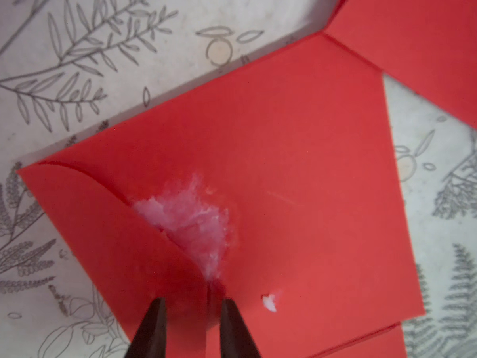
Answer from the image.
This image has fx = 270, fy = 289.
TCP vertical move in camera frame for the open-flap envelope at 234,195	Up
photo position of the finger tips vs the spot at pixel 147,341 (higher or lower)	Higher
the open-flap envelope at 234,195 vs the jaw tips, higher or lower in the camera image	Higher
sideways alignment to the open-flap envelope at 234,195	Right by 0.4 inches
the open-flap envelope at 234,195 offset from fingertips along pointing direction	0.4 inches
